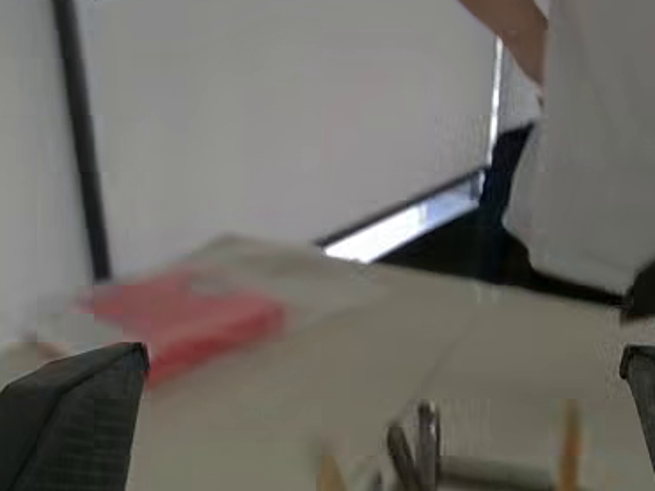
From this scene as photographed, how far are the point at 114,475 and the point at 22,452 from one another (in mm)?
20

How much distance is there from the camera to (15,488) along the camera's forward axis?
60 mm

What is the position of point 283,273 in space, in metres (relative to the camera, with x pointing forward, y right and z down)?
(0.838, -0.053, 0.035)

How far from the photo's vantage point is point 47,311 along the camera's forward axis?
69.0 centimetres

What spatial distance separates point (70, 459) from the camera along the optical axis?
0.229ft

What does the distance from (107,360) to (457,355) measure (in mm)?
617

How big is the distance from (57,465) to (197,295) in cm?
67.4

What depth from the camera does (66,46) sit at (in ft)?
2.990

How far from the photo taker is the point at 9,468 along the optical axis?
0.203 feet

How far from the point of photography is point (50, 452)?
0.066m

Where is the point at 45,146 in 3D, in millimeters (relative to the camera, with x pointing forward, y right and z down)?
(928, -369, -129)

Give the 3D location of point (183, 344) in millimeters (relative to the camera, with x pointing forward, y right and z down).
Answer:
(629, -130, 91)

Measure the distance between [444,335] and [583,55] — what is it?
1.098 ft

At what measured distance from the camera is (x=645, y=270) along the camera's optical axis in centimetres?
41.8

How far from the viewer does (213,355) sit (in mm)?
646

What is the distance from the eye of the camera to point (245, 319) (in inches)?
26.94

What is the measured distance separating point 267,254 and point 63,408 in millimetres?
828
